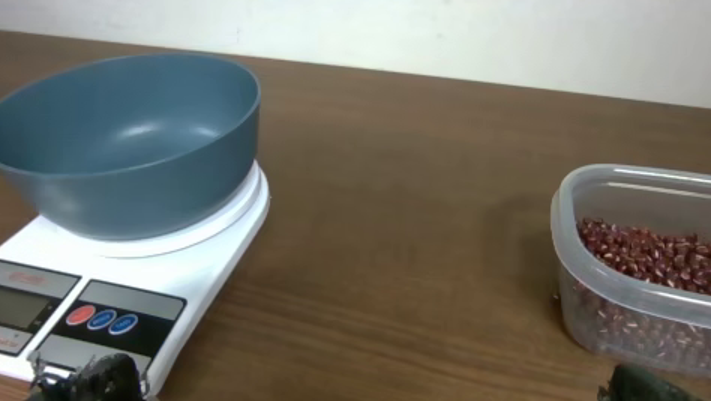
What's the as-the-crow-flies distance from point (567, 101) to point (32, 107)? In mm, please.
515 mm.
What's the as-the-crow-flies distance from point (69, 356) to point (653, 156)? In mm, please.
497 mm.
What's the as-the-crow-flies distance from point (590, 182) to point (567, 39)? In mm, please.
311 mm.
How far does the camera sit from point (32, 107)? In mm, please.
340 mm.
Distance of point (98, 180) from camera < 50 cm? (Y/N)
Y.
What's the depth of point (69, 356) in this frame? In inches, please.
10.6 in.
